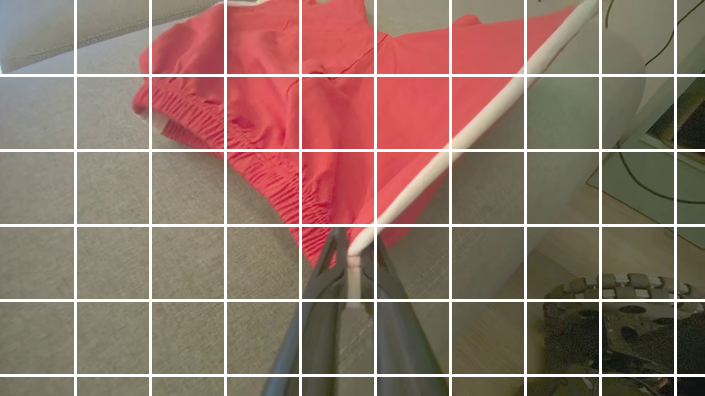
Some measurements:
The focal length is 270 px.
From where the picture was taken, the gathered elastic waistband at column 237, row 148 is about fifteen centimetres away.
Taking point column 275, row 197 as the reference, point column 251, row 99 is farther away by three centimetres.
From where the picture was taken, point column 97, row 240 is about fourteen centimetres away.
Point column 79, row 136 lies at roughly eighteen centimetres from the camera.
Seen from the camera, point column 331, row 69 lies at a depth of twenty-three centimetres.
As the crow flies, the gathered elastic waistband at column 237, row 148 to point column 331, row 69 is twelve centimetres.
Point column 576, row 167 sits twenty-three centimetres from the camera.
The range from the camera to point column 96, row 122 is nineteen centimetres.
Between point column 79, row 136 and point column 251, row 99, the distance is thirteen centimetres.
